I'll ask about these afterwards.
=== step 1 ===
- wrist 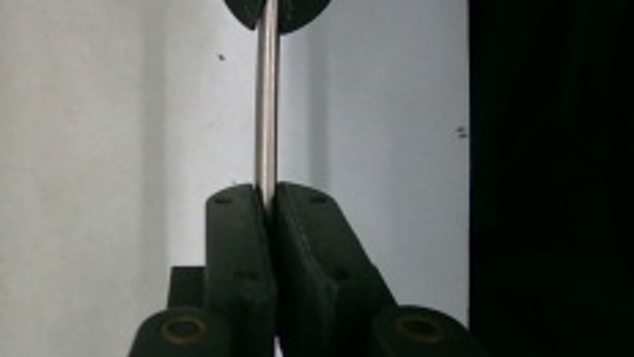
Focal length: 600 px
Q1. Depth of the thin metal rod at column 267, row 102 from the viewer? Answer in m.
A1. 0.098

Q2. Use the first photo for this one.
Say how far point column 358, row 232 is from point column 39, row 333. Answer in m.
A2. 0.087

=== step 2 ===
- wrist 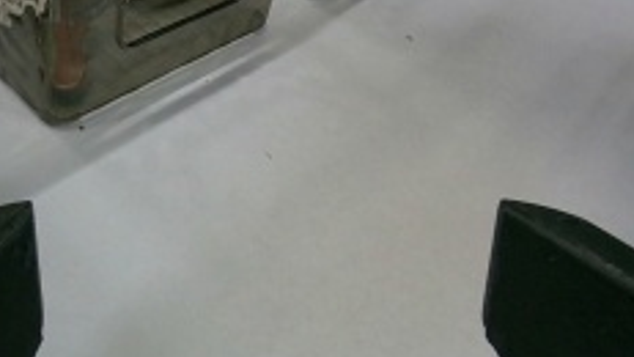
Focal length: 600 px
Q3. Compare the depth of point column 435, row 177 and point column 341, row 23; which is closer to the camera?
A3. point column 435, row 177

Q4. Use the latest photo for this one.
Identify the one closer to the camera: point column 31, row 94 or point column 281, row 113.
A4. point column 31, row 94

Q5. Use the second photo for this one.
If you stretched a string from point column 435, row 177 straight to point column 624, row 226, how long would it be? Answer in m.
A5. 0.100

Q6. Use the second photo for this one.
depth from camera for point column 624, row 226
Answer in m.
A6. 0.327

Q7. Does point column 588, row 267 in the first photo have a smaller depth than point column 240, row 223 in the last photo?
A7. Yes.

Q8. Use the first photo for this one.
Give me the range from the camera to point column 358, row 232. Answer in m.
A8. 0.158

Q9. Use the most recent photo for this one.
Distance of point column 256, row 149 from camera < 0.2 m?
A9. No.

